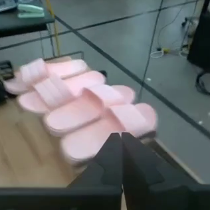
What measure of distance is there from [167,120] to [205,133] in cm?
33.7

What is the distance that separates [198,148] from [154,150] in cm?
123.9

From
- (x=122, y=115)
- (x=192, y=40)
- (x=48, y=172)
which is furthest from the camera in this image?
(x=192, y=40)

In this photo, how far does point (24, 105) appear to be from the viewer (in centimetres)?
55.3

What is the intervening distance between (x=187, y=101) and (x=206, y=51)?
2.356 feet

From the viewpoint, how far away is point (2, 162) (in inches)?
24.55

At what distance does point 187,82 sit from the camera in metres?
2.373

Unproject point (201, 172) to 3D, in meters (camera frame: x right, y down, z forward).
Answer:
(0.707, 0.493, 1.580)

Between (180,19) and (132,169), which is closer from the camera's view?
(132,169)

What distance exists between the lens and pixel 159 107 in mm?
2076

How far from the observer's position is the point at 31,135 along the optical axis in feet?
2.299

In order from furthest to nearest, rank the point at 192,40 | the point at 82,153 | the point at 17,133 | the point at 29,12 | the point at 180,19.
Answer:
the point at 180,19
the point at 192,40
the point at 29,12
the point at 17,133
the point at 82,153

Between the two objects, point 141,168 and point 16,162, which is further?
point 16,162

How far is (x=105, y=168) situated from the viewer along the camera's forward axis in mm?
68

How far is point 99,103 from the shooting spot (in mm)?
532

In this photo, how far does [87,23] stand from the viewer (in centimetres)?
344.9

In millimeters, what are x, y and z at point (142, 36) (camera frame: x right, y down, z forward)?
(557, -1018, 3184)

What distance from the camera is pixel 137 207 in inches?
2.96

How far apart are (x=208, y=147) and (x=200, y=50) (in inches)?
49.39

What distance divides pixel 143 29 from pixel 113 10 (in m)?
0.884

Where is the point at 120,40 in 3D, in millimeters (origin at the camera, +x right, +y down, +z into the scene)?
(214, -924, 3067)

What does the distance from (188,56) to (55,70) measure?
2.367 meters

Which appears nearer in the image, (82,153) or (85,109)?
(82,153)
